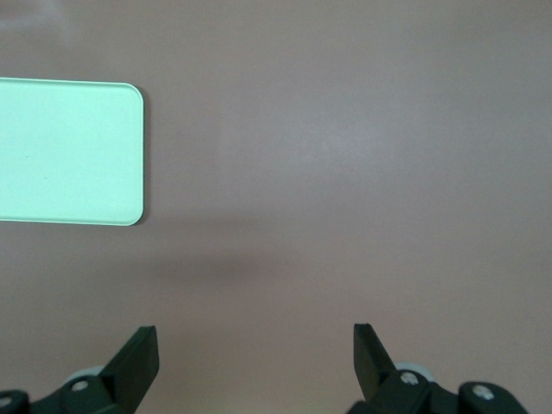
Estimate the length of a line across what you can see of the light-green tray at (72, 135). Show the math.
Physical span ≈ 26.8 cm
Edges: (70, 222), (72, 81)
Span in pixels = √((72 − 70)² + (222 − 81)²) = 141 px
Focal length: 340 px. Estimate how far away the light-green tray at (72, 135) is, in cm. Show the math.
Distance = focal length × physical span / span in pixels = 340 × 26.8 / 141 = 64.6 cm
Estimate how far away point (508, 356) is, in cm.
67.6
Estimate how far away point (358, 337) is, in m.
0.143
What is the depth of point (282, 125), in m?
0.626
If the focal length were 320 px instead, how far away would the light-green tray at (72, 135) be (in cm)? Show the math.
Distance = focal length × physical span / span in pixels = 320 × 26.8 / 141 = 60.8 cm
